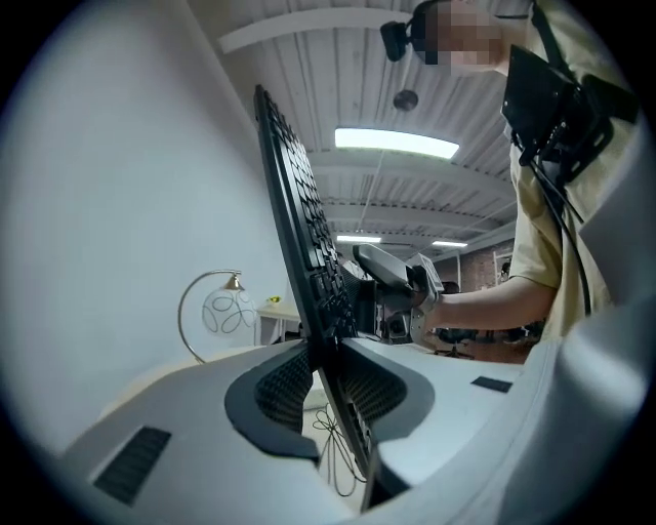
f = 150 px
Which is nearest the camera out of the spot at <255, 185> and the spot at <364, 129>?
spot at <364, 129>

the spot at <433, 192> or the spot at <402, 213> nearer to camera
spot at <433, 192>

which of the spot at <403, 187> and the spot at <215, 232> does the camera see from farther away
spot at <403, 187>

